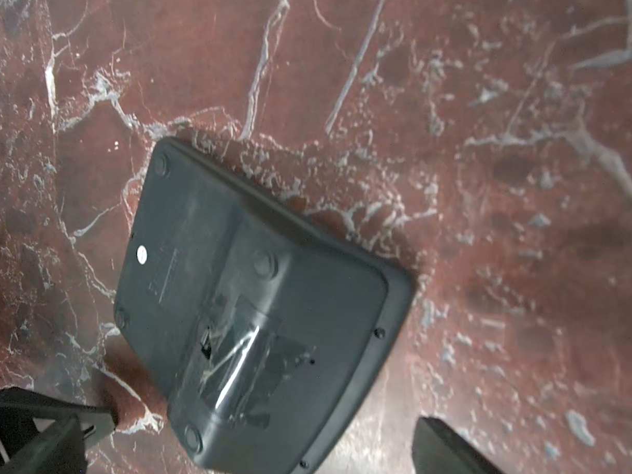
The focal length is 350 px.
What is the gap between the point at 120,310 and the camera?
192mm

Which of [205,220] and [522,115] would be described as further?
[205,220]

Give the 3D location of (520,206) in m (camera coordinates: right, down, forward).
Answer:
(0.065, -0.009, 0.130)

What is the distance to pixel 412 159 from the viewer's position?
141 mm

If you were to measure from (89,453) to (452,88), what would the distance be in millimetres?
325

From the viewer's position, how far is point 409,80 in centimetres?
13.8

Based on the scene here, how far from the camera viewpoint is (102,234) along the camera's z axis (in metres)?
0.214

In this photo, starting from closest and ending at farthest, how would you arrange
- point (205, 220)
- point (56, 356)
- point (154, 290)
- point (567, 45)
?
point (567, 45), point (205, 220), point (154, 290), point (56, 356)

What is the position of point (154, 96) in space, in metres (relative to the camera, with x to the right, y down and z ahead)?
(-0.092, -0.075, 0.184)

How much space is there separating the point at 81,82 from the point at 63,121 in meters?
0.032

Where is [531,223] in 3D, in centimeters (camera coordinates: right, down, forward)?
(6.7, -0.4, 13.0)

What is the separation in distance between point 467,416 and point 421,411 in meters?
0.016

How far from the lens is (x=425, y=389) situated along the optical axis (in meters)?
0.149

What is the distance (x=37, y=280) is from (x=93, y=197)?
108mm

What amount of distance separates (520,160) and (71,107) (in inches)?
10.03

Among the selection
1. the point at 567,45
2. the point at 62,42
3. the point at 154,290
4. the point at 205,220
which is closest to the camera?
the point at 567,45

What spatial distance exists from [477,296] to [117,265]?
7.88 inches

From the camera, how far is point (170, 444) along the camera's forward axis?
0.208m

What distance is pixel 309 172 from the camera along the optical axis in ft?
0.511

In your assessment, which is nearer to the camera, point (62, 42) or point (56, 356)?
point (62, 42)

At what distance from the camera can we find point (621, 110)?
0.120 m

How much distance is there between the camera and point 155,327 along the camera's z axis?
0.581 feet

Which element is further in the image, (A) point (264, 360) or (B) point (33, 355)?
(B) point (33, 355)
